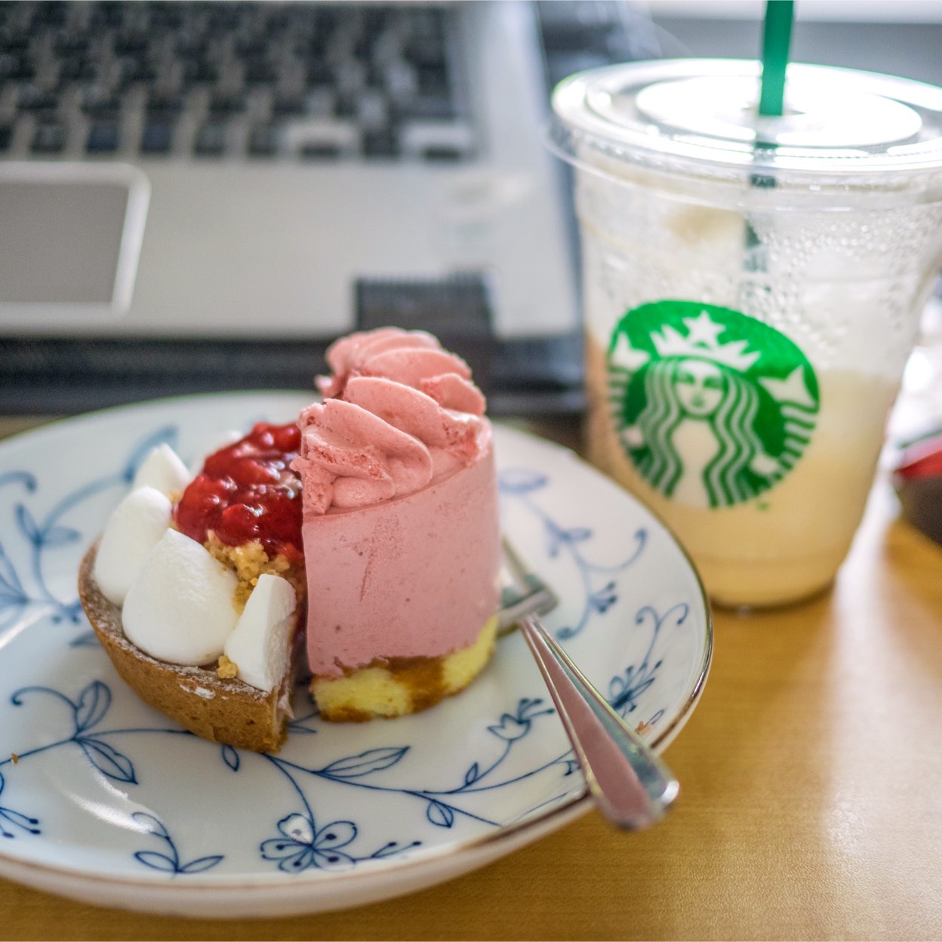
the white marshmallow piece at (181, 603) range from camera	28 cm
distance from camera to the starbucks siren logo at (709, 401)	31 cm
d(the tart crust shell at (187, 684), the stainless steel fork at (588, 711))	8 cm
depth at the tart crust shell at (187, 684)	28 cm
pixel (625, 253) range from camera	32 cm
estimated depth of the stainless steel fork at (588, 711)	26 cm
